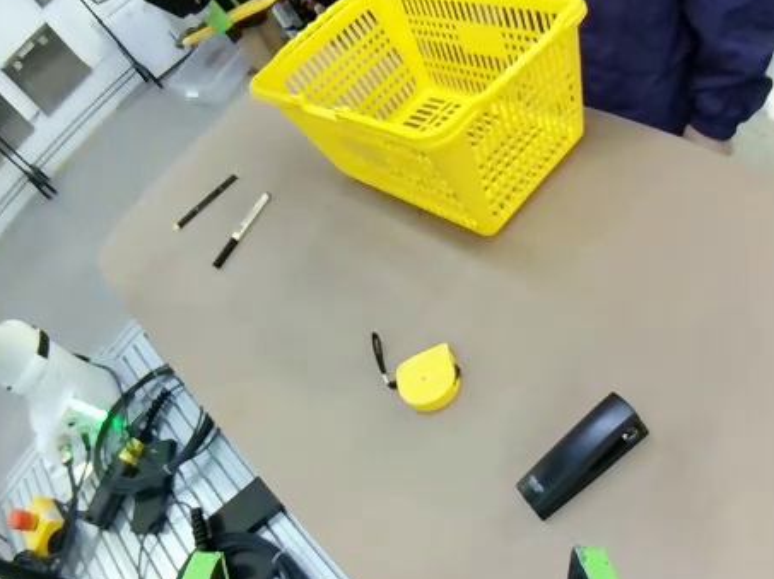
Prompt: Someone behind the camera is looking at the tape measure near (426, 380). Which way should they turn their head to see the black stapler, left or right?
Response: Right

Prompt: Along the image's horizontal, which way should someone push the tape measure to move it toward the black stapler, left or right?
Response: Right

